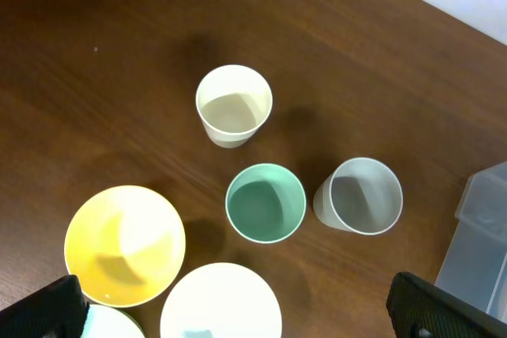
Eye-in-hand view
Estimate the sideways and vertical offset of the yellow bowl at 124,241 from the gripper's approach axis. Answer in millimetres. 132 mm to the left; 154 mm down
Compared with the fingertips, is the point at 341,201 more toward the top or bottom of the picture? top
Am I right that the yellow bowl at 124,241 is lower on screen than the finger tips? no
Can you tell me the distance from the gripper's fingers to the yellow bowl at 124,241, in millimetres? 303 mm
